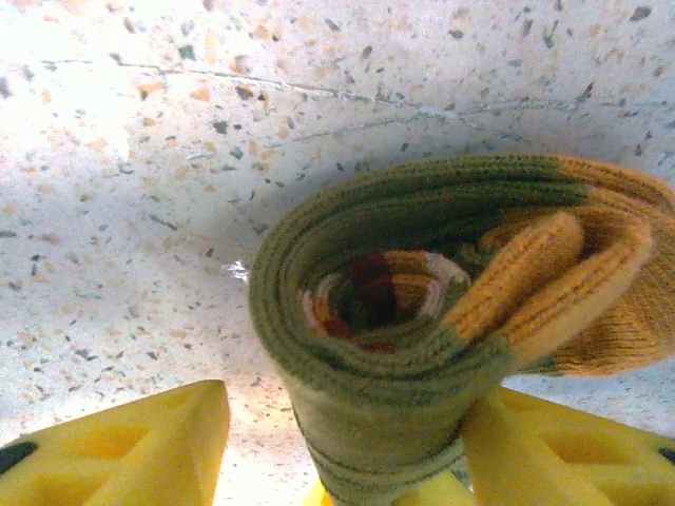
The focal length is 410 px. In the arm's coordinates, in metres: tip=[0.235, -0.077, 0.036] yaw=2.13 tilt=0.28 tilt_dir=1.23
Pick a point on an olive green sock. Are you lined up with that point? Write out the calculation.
Olive green sock: pixel (401, 306)
Spot straight below the gripper: (343, 403)
Error right in the image ≈ 0.016 m
Error up in the image ≈ 0.016 m
Image right, in the arm's axes = (cos(yaw), sin(yaw)) = (cos(2.13), sin(2.13)) = (-0.531, 0.848)
Image up, in the arm's axes = (-sin(yaw), cos(yaw)) = (-0.848, -0.531)
Move = error right · image right + error up · image up = 0.016 · (-0.531, 0.848) + 0.016 · (-0.848, -0.531) = (-0.022, 0.005) m
New position = tip + move = (0.235, -0.077) + (-0.022, 0.005) = (0.213, -0.072) m
Distance to move = √((-0.022)² + 0.005²) = 0.023 m
Lined up (within 0.02 m)? 0.023 ≥ 0.02, so no
